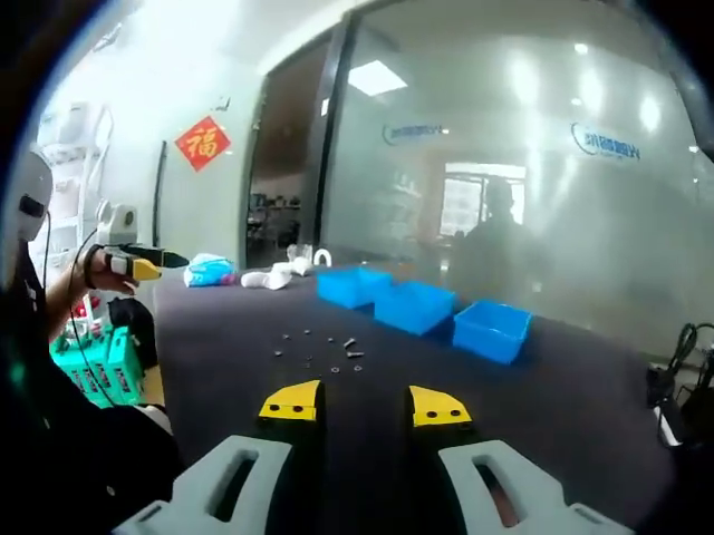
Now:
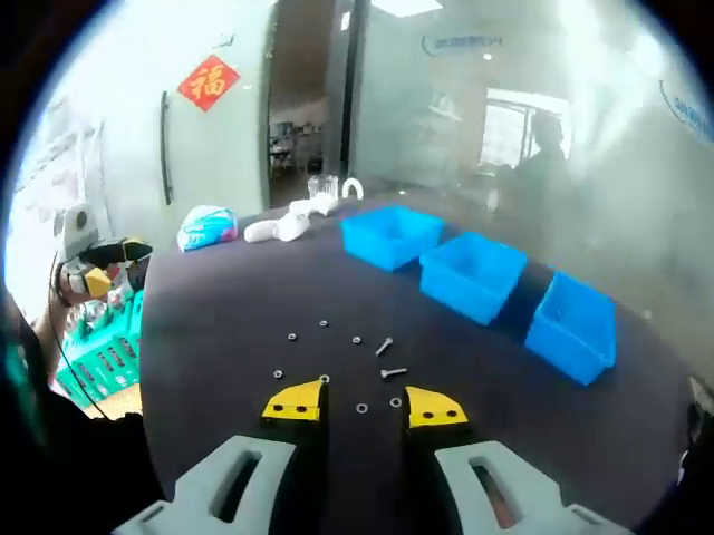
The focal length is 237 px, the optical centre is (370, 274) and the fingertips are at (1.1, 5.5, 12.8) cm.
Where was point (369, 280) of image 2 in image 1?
[336, 315]
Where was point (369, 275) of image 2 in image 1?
[336, 312]
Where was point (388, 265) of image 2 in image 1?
[350, 305]
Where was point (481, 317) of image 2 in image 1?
[418, 330]
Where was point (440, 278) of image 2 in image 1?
[387, 306]
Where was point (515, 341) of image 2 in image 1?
[446, 343]
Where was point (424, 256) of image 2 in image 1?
[376, 295]
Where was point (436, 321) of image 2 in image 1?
[388, 337]
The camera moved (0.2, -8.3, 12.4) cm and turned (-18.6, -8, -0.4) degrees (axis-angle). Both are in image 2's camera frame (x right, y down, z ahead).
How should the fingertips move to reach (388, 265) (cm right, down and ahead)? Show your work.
Match in image 1: (350, 305)
Lens distortion: small
Without the rotation = (350, 305) rotated by (18.6, 8, 0.4) degrees = (383, 227)
Parallax in y = 227 - 265 = -38 px
Pixels from centre = 227 - 274 = -47 px
Depth = (focal length * move down - pixels from centre * move ahead) / parallax = (237 * (-8.3) - (-47) * 12.4) / (-38) = (-1967.1 - (-582.8)) / (-38) = -1384.3 / (-38) = 36.4 cm
Right of the camera = (x - centre x) * depth / focal length = (388 - 370) * 36.4 / 237 = 2.8 cm
Down from the camera = (y - centre y) * depth / focal length = (265 - 274) * 36.4 / 237 = -1.4 cm
Offset = (right, down, depth) - fingertips = (2.8, -1.4, 36.4) - (1.1, 5.5, 12.8) = (1.7, -6.9, 23.6) cm
Between the fingers? no
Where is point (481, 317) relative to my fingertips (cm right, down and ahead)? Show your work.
Match in image 1: (418, 330)
Lens distortion: small
Without the rotation = (418, 330) rotated by (18.6, 8, 0.4) degrees = (452, 253)
Parallax in y = 253 - 317 = -64 px
Pixels from centre = 253 - 274 = -21 px
Depth = (focal length * move down - pixels from centre * move ahead) / parallax = (237 * (-8.3) - (-21) * 12.4) / (-64) = (-1967.1 - (-260.4)) / (-64) = -1706.7 / (-64) = 26.7 cm
Right of the camera: about 13.8 cm
Down from the camera: about 5.3 cm
Offset = (right, down, depth) - fingertips = (13.8, 5.3, 26.7) - (1.1, 5.5, 12.8) = (12.7, -0.2, 13.9) cm
Between the fingers? no
